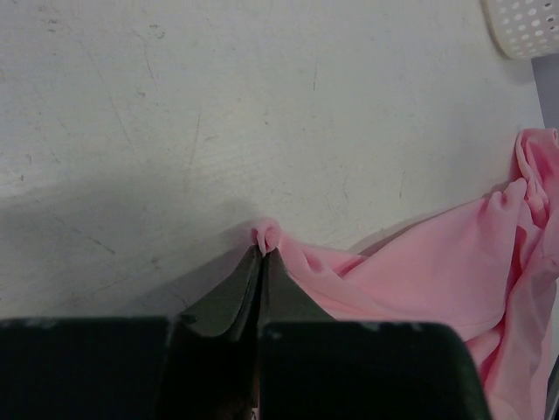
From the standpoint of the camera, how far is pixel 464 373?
0.03 m

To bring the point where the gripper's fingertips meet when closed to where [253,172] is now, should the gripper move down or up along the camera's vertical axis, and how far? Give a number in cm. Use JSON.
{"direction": "up", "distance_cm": 3.7}

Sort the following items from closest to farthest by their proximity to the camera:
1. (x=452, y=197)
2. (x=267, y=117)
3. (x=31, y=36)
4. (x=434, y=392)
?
(x=434, y=392) < (x=31, y=36) < (x=267, y=117) < (x=452, y=197)

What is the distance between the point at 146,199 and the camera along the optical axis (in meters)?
0.13

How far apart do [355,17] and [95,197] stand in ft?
0.66

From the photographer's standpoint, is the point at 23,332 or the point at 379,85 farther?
the point at 379,85

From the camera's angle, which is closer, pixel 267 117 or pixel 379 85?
pixel 267 117

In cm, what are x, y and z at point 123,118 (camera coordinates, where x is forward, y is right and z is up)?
(13.0, -5.9, 3.6)

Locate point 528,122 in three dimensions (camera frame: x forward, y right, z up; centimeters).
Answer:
(43.4, 32.1, 11.6)

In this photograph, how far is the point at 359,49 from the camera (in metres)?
0.23

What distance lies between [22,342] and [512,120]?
48.7 centimetres

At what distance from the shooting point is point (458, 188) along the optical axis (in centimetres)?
29.6

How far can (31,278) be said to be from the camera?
0.356 ft

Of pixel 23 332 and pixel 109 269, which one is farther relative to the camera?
pixel 109 269

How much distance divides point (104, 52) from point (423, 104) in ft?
0.77

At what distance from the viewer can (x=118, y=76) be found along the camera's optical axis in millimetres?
130

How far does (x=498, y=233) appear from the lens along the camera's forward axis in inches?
11.40

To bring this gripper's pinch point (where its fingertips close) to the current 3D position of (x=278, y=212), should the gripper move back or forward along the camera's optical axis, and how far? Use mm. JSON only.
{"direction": "forward", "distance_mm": 23}

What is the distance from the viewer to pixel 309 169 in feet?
0.62

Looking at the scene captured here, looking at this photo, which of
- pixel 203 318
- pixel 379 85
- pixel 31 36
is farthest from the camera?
pixel 379 85

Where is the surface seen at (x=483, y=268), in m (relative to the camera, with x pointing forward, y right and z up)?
(0.276, 0.167, -0.044)

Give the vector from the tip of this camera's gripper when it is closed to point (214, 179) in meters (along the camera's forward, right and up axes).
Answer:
(0.002, -0.023, 0.032)

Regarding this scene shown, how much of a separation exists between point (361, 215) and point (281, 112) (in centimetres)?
8.0

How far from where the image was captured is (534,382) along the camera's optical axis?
0.30 metres

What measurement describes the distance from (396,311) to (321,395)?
0.20 m

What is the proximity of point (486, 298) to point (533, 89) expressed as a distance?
0.35m

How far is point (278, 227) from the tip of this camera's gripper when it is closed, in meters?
0.02
